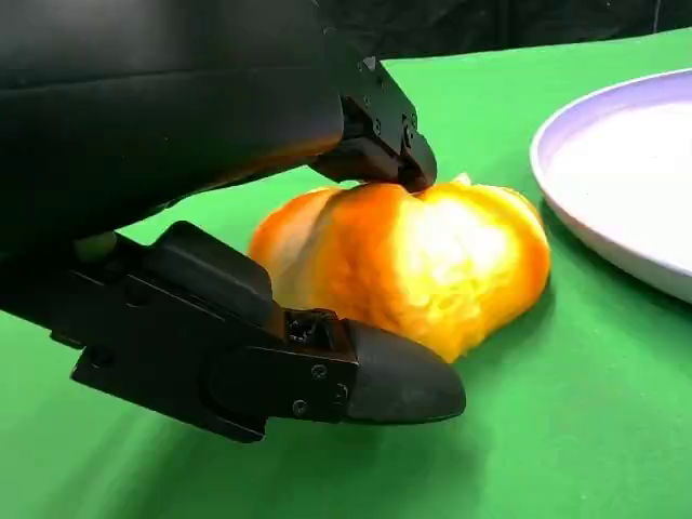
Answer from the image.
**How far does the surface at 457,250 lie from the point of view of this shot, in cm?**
Depth: 12.9 centimetres.

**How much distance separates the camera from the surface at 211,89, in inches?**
Looks like 2.6 inches.

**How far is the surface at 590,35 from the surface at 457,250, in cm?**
Approximately 88.4 centimetres.

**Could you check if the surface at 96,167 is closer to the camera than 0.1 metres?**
Yes

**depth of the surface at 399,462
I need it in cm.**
Roughly 11.4 centimetres.

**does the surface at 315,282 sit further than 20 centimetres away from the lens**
No

